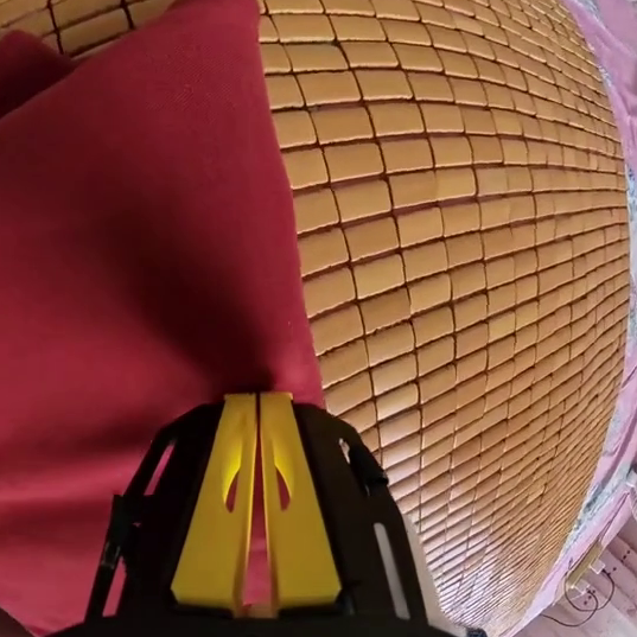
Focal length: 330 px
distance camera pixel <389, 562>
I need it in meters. 0.057
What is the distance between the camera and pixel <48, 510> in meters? 0.102
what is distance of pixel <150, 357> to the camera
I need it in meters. 0.115
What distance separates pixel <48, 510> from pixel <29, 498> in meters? 0.011
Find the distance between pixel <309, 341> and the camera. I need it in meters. 0.140
